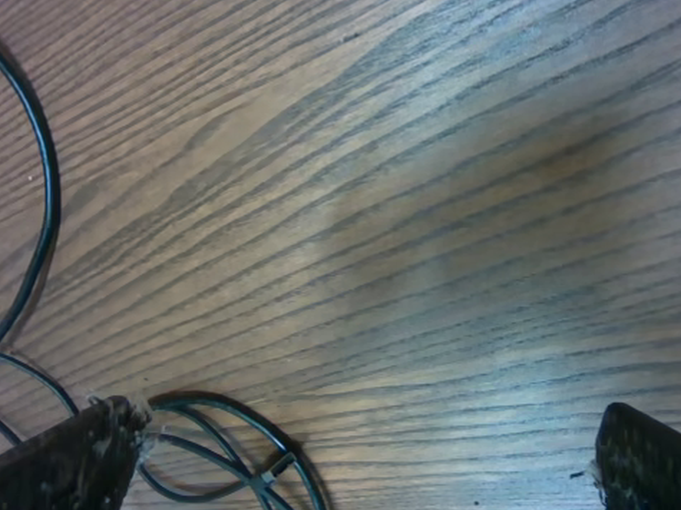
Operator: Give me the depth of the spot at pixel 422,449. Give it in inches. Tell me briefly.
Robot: Maybe 7.6 inches.
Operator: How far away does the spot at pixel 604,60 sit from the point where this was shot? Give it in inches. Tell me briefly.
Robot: It's about 5.2 inches away.
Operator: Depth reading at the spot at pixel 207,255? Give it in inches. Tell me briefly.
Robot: Roughly 8.0 inches.
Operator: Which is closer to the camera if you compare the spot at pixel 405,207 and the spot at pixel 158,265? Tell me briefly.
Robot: Closer: the spot at pixel 405,207
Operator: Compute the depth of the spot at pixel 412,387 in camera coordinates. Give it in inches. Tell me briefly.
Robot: Somewhere near 7.3 inches.
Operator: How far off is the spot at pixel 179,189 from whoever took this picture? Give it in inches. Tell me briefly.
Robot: Estimated at 7.8 inches.
